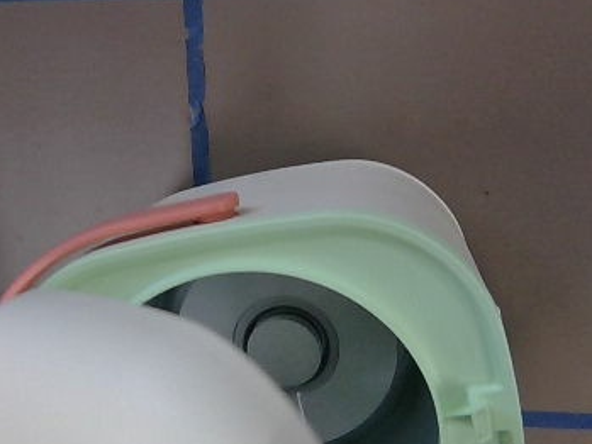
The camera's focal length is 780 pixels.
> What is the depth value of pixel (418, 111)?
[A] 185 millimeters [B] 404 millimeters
B
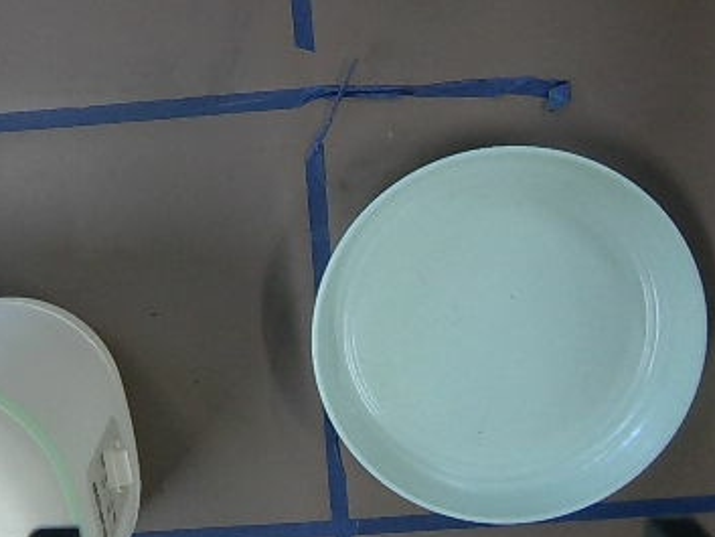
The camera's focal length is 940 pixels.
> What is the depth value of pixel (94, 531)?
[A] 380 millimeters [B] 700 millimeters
A
